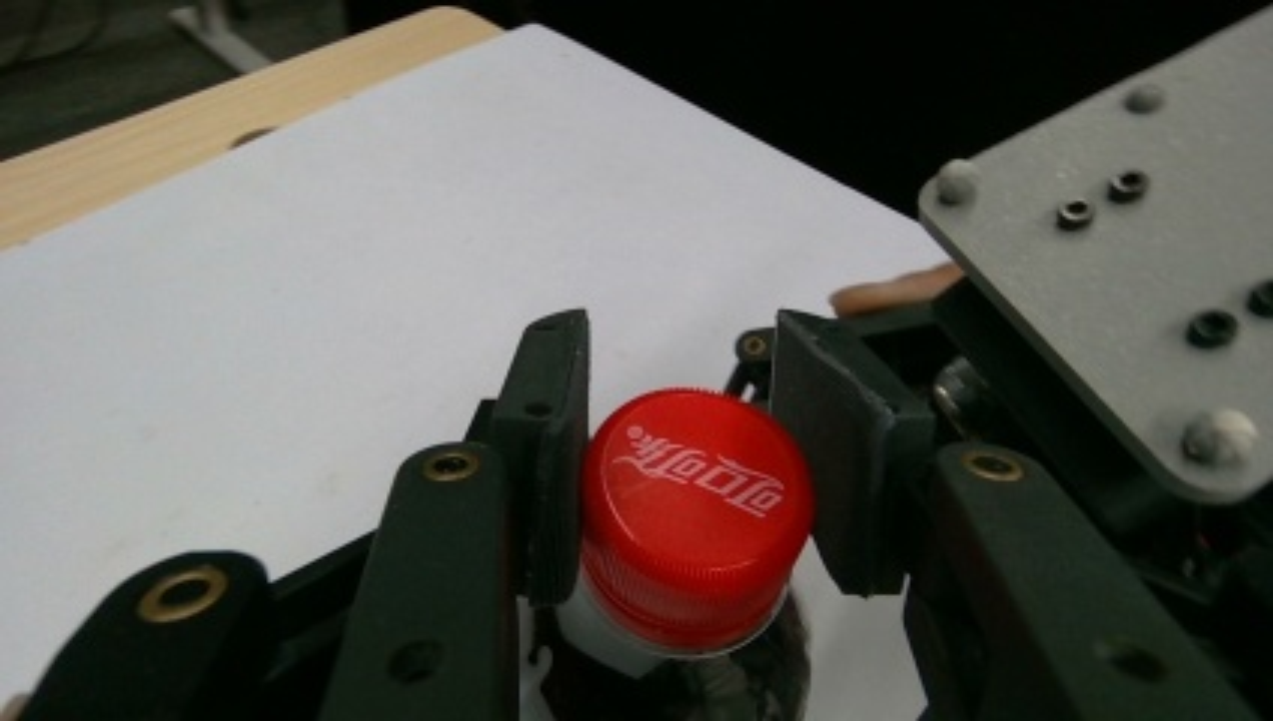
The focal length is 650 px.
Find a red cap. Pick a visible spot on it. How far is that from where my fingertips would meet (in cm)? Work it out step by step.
Where the fingertips would meet: at (695, 372), depth ≈ 11.2 cm
Red cap: at (692, 509), depth ≈ 9.7 cm
Forward = object depth - fingertip depth = 9.7 - 11.2 = -1.5 cm
Right of the fingertips ≈ -0.2 cm
Down from the fingertips ≈ 2.0 cm
Straight-line distance = sqrt(forward^2 + right^2 + down^2) = sqrt((-1.5)^2 + (-0.2)^2 + 2.0^2) = 2.5 cm
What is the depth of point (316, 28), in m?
1.444
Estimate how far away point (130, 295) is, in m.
0.308
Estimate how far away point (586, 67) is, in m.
0.502
